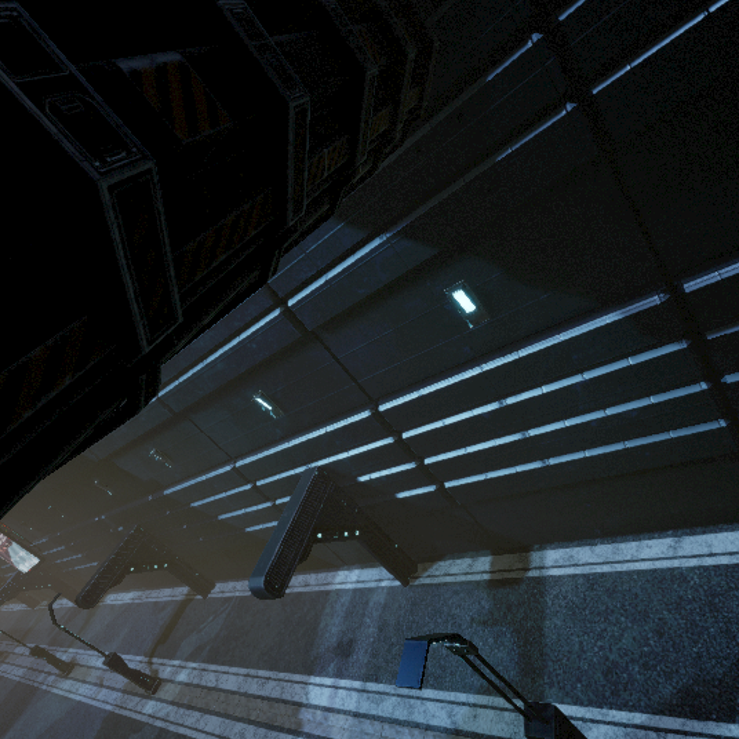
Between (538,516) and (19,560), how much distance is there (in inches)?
1481

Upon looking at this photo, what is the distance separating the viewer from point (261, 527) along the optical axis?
51.5 ft

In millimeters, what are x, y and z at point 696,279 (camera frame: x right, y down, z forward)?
(4806, -1313, 6858)

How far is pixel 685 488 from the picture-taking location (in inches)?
369

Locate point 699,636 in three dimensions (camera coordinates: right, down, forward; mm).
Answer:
(6159, 5019, 8465)

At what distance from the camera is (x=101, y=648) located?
23231mm

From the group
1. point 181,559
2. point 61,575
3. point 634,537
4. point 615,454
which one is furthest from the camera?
point 61,575

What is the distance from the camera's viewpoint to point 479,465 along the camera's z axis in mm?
10420

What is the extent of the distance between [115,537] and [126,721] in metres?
7.79

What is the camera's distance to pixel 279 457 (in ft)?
41.4

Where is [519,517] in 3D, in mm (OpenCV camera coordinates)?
(3816, 3839, 11464)

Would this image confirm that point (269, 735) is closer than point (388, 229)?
No

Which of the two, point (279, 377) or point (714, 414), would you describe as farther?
point (279, 377)

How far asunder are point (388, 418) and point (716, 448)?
20.4 ft

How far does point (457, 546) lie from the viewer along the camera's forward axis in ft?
42.9

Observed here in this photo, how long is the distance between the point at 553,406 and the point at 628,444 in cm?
166

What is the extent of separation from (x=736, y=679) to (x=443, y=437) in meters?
6.40

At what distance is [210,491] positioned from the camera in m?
15.2

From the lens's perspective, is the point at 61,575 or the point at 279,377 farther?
the point at 61,575

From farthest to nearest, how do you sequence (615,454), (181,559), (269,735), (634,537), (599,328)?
(181,559)
(269,735)
(634,537)
(615,454)
(599,328)

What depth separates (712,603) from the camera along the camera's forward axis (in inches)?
345

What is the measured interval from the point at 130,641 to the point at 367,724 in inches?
681

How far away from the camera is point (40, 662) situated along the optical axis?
88.8 feet
